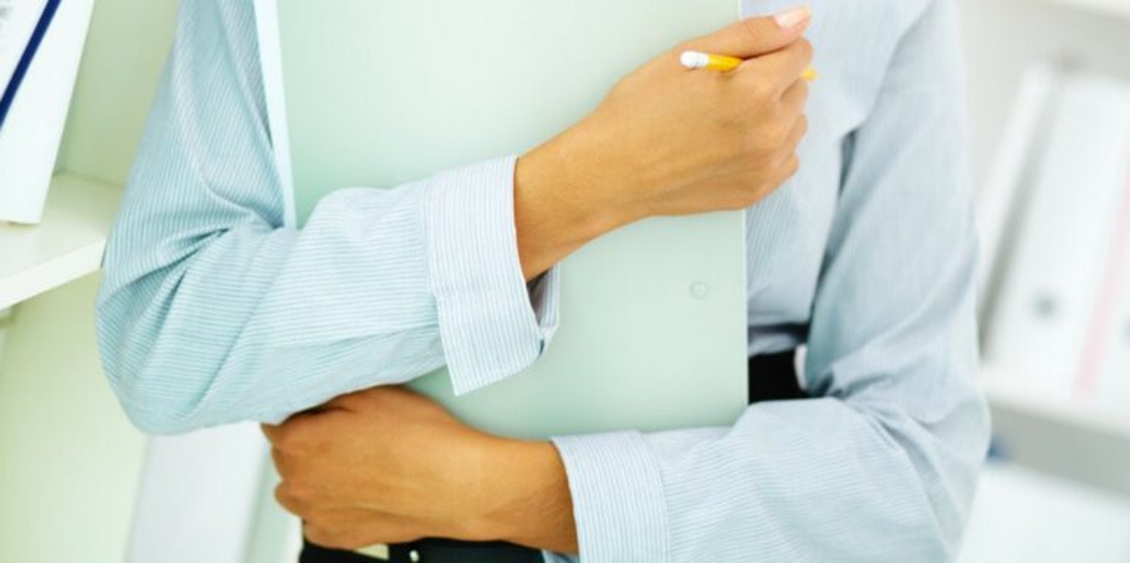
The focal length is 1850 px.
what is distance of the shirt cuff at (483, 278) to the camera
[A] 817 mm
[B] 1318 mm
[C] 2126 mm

A

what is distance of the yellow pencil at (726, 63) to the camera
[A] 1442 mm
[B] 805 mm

B

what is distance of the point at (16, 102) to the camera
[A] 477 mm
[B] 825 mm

B

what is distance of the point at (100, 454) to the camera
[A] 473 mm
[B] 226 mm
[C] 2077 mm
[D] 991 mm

D

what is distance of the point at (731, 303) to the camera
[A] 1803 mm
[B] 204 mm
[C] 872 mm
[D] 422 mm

C

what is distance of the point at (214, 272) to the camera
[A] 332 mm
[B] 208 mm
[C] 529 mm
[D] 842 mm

D

